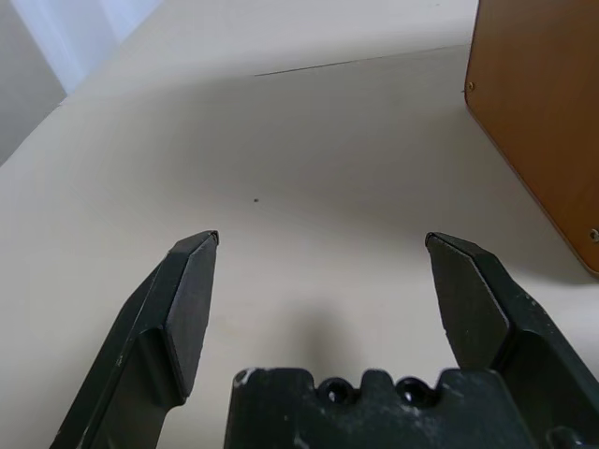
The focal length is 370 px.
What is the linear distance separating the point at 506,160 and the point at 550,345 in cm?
16.8

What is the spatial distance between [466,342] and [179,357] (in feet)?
0.205

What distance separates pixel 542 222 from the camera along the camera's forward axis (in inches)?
6.81

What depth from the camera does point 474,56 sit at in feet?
0.738

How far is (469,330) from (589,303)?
0.096 m

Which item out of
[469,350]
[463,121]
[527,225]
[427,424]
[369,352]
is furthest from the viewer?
[463,121]

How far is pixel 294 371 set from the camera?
64 millimetres

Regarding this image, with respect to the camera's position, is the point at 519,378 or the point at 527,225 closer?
the point at 519,378

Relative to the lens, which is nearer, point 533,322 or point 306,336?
point 533,322

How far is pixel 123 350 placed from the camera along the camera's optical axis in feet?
0.206

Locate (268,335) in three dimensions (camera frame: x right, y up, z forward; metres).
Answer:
(-0.012, -0.043, 0.145)

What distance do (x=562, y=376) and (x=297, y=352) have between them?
92 millimetres

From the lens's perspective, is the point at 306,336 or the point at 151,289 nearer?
the point at 151,289

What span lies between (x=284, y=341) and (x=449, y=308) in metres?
0.070

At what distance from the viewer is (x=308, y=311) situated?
0.150 metres

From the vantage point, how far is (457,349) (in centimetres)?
8.7

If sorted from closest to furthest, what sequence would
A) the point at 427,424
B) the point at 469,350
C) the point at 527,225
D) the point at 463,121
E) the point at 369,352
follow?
1. the point at 427,424
2. the point at 469,350
3. the point at 369,352
4. the point at 527,225
5. the point at 463,121

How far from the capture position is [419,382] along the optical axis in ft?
0.208

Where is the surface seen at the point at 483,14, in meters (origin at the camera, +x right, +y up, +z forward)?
(0.106, 0.121, 0.209)

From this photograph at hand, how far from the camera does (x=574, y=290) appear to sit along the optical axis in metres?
0.146

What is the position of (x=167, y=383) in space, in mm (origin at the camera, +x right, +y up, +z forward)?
(-26, -31, 72)

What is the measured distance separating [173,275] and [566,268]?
15.9 cm

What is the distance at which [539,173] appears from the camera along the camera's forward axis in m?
0.177
